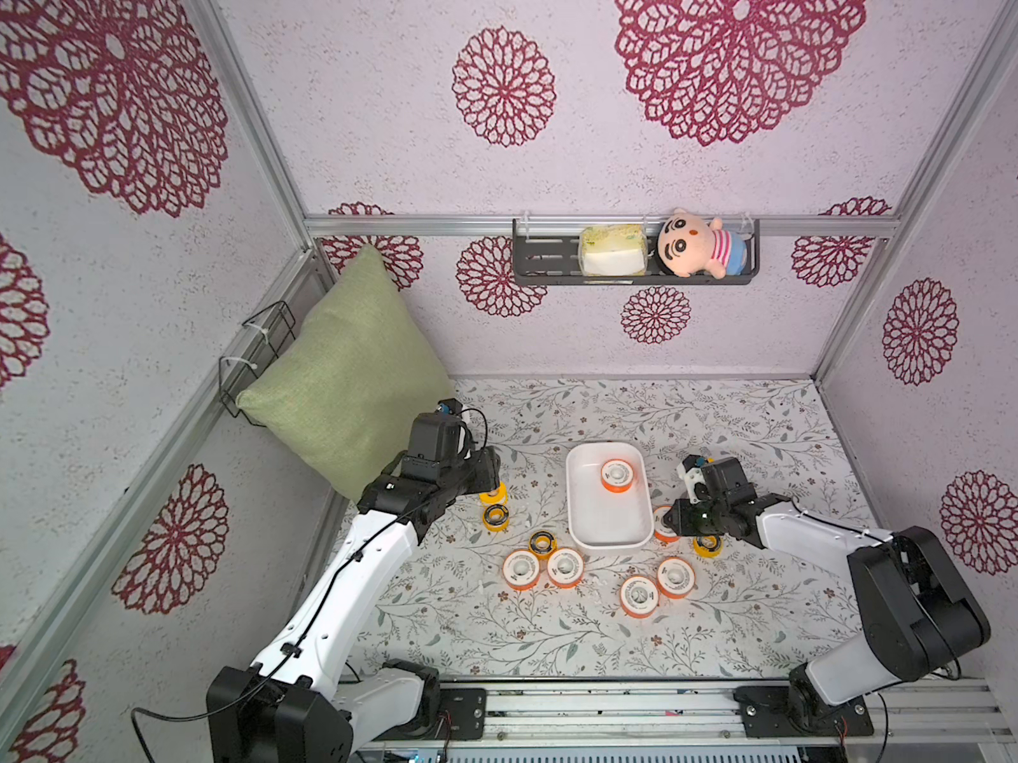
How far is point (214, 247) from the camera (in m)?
0.738
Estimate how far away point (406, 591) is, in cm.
88.7
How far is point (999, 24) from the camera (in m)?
0.719
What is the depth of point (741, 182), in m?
0.916
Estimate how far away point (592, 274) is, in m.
0.923
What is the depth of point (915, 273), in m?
0.942
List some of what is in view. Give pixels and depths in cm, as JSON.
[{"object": "orange white tape roll", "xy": [616, 475], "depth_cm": 103.3}, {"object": "orange white tape roll", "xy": [520, 570], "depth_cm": 90.4}, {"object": "plush doll striped shirt", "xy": [688, 245], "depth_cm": 86.2}, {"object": "orange white tape roll", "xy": [676, 577], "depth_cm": 89.8}, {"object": "orange white tape roll", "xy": [565, 566], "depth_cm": 90.5}, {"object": "orange white tape roll bottom", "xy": [639, 595], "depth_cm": 87.8}]
